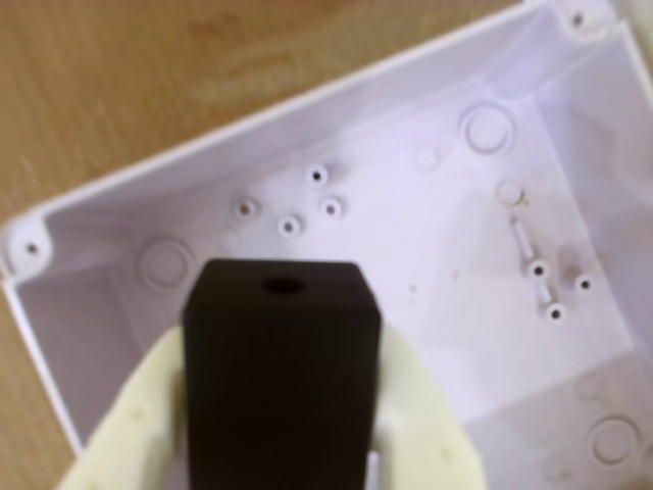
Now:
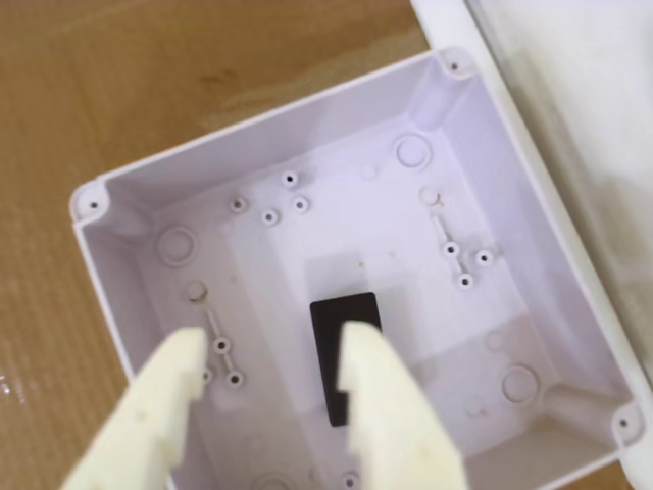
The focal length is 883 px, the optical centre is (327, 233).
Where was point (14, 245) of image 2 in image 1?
out of view
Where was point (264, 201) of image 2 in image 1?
[282, 203]
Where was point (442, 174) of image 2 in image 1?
[529, 161]
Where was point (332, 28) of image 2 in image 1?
out of view
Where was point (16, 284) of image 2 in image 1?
out of view
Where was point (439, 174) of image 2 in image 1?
[524, 162]
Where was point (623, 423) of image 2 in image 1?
out of view
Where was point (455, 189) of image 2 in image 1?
[546, 183]
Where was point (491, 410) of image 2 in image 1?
[577, 473]
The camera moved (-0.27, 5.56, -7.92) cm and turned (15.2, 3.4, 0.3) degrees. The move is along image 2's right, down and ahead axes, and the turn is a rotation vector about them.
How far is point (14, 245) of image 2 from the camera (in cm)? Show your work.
In image 1: out of view, so can't triangulate
Estimated depth ~ 27.0 cm
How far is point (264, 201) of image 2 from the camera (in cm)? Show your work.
In image 1: (282, 203)
Lens distortion: small
With the camera's turn undone = (282, 203) rotated by (-15.2, -3.4, -0.3) degrees = (227, 442)
Parallax in y = 442 - 201 = 241 px
Pixels from centre = 442 - 233 = 209 px
Depth = (focal length * move down - pixels from centre * move ahead) / parallax = (883 * 5.56 - 209 * (-7.92)) / 241 = (4909.48 - (-1655.28)) / 241 = 6564.76 / 241 = 27.2 cm
